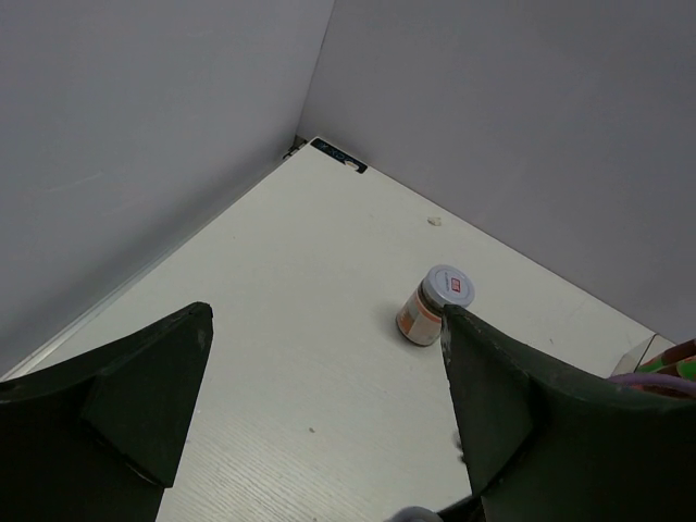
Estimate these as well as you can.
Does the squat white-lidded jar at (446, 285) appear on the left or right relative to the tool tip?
Right.
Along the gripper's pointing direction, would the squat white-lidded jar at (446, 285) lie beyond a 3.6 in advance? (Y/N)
Y.
